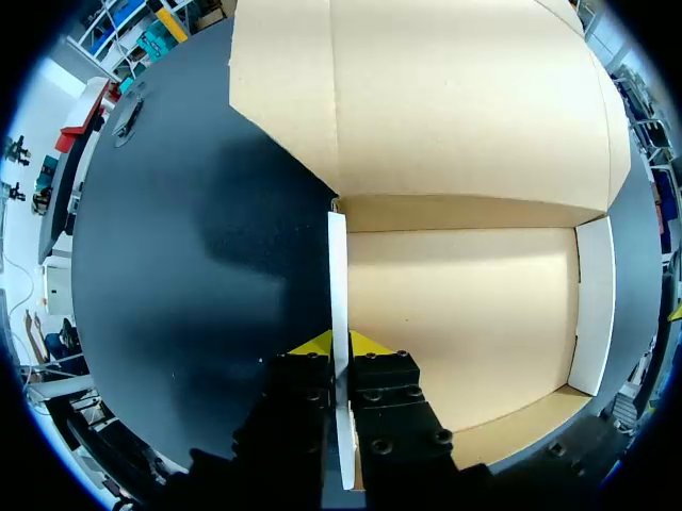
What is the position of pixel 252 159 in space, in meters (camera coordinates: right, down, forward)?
(-0.062, -0.062, 0.137)

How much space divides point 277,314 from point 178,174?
0.478ft

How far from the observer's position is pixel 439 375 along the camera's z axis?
0.11 meters

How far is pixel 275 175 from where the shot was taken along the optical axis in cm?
13.3

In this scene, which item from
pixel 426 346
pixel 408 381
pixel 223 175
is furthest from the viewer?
pixel 223 175

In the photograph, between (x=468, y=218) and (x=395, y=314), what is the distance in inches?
2.58

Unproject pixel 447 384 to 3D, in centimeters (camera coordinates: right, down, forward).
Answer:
(6.5, 8.5, 11.2)

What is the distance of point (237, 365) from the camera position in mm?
121

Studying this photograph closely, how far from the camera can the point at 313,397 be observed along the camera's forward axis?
62mm

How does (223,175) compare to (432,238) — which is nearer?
(432,238)

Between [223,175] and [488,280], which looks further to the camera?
[223,175]

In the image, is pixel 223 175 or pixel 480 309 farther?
pixel 223 175

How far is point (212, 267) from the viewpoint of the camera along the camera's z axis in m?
0.13

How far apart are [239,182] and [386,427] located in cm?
15.3

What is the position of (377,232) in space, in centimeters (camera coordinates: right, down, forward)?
(1.8, -0.9, 11.8)

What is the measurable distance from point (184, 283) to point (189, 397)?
0.10 m

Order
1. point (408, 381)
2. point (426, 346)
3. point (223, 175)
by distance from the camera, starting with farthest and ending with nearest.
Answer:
point (223, 175)
point (426, 346)
point (408, 381)

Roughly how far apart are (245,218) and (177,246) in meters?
0.07

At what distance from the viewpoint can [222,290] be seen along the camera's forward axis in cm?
12.8

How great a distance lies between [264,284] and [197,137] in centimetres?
14.5

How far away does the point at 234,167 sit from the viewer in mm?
138

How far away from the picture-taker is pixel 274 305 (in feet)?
0.40

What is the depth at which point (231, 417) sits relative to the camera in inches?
4.60
